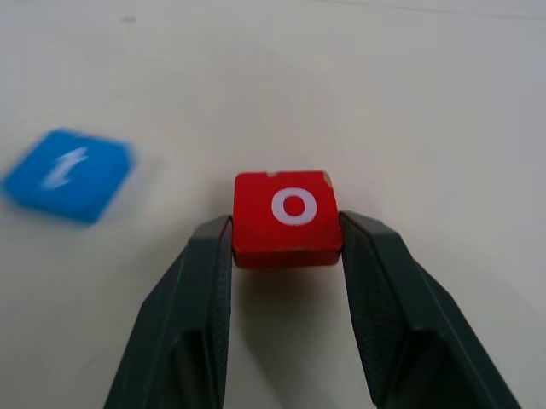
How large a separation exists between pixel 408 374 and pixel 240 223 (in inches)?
2.21

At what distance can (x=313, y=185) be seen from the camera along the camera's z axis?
0.106 meters

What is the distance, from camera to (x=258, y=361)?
0.091 m

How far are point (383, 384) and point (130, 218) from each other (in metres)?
0.093

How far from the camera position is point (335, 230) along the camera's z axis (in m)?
0.096

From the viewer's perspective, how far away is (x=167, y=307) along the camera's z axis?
63 millimetres

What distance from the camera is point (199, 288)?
0.214 ft

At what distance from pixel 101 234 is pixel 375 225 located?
8.8 centimetres

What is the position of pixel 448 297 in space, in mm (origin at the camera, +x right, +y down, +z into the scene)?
(35, 18, 64)

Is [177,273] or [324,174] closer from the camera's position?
[177,273]

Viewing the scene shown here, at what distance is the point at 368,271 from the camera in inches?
2.90

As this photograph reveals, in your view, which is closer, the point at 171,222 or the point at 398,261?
the point at 398,261

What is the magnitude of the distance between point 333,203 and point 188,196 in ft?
0.178

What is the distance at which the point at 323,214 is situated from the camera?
9.9 centimetres

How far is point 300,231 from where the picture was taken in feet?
0.312

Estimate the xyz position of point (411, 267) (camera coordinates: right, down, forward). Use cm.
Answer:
(2.9, 1.3, 6.7)

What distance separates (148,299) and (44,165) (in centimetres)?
8.0

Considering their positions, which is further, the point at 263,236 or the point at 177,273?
the point at 263,236

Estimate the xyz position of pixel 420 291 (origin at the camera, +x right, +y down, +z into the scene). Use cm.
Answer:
(2.9, 1.7, 6.3)

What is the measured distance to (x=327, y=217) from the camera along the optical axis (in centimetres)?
9.8
